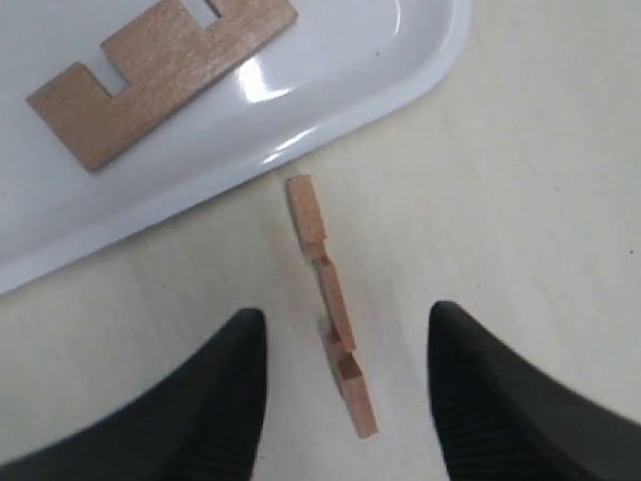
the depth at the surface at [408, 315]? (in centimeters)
It's about 17.4 cm away.

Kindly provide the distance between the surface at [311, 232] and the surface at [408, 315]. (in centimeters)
Estimated: 4.2 cm.

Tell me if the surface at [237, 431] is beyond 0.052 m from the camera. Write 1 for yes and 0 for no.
1

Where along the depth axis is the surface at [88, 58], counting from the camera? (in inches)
Depth: 6.0 in.

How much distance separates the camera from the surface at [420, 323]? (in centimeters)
Maybe 17.5 cm.

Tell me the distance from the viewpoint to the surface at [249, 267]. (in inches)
Close to 6.5 in.

